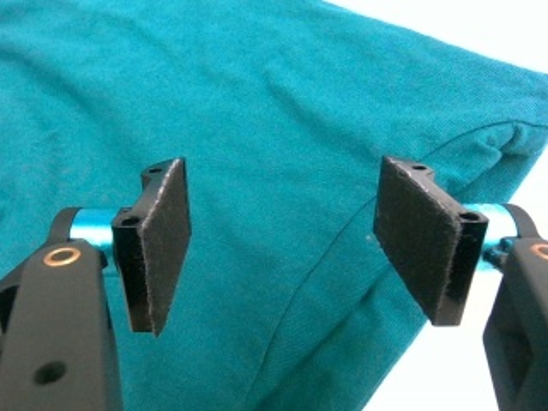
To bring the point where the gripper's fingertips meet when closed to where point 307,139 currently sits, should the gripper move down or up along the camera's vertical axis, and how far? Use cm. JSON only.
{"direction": "up", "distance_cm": 3.2}

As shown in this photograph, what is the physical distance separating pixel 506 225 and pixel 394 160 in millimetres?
31

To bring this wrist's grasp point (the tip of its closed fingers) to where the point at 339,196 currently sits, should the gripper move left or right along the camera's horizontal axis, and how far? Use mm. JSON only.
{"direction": "right", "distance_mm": 21}

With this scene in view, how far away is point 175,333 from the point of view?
124 mm

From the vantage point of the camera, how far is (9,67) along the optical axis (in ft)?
0.670

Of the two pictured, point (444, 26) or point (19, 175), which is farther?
point (444, 26)

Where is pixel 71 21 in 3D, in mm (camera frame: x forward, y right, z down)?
(213, -121, -110)

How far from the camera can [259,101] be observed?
0.531 feet

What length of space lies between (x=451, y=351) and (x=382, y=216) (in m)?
0.048

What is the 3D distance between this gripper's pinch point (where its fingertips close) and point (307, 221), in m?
0.022

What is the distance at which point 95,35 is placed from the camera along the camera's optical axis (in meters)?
0.203

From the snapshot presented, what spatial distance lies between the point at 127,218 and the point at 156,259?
0.035ft

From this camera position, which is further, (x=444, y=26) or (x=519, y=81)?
(x=444, y=26)

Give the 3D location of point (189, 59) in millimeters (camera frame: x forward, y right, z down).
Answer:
(181, -42, -72)

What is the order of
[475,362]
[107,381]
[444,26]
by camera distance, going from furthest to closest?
[444,26] → [475,362] → [107,381]

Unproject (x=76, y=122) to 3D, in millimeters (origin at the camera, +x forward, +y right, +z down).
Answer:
(176, -97, -41)

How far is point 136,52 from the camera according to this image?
0.190 meters

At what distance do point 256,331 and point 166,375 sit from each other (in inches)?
1.30

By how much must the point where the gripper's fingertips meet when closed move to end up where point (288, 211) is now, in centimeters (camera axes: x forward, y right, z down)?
(2.3, 0.3, -0.4)

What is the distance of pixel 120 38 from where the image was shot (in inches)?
7.78

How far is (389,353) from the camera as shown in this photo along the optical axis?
0.116 m

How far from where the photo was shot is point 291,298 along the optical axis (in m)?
0.120

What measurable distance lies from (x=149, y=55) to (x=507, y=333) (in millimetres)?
187

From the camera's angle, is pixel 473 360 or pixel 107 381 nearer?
pixel 107 381

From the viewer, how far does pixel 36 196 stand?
0.518ft

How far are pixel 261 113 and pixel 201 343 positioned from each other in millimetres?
94

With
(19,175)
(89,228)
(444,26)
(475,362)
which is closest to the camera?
(89,228)
